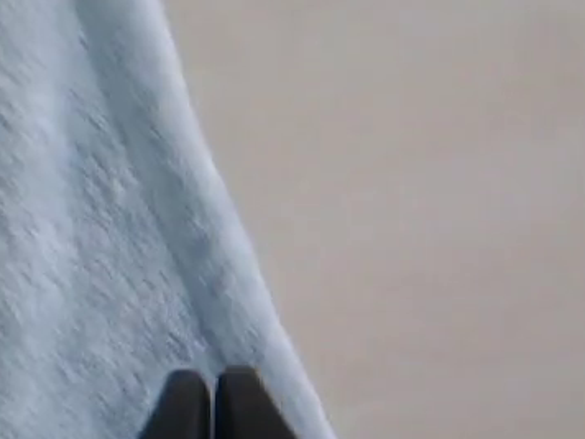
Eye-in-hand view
Say the depth of the table at (479, 181). Answer: 233 mm
Give me the depth of the point at (183, 392). Answer: 105 mm
How far back from the lens is the point at (201, 96)? Answer: 232 mm
What's the z-distance of the point at (288, 33) from the camera? Answer: 229 mm
Estimate the distance that separates the point at (217, 27) and the table at (479, 181). Answer: 85 mm
Report the depth value at the point at (207, 130). Answer: 234 mm
